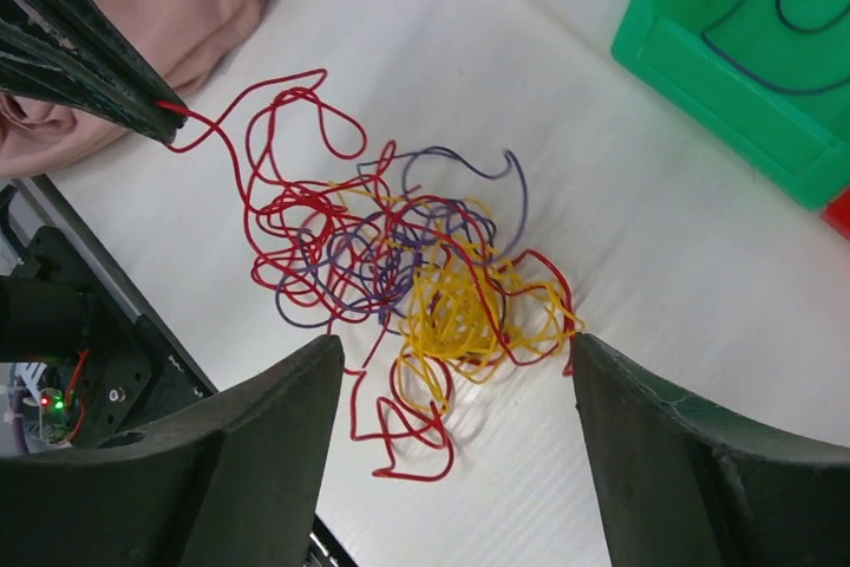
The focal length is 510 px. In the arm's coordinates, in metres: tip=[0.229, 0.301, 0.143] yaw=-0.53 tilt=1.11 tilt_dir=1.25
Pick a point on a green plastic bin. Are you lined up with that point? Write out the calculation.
Green plastic bin: pixel (835, 79)
Where the gripper would land if lowered vertically: (549, 358)
Error right in the image ~ 0.138 m
Error up in the image ~ 0.126 m
Image right, in the arm's axes = (cos(yaw), sin(yaw)) = (cos(-0.53), sin(-0.53)) = (0.863, -0.506)
Image up, in the arm's axes = (-sin(yaw), cos(yaw)) = (0.506, 0.863)
Move = error right * image right + error up * image up = 0.138 * (0.863, -0.506) + 0.126 * (0.506, 0.863) = (0.183, 0.039) m
New position = tip + move = (0.229, 0.301) + (0.183, 0.039) = (0.412, 0.340) m
Length of the move = sqrt(0.183**2 + 0.039**2) = 0.187 m
Lined up (within 0.02 m)? 0.187 >= 0.02, so no
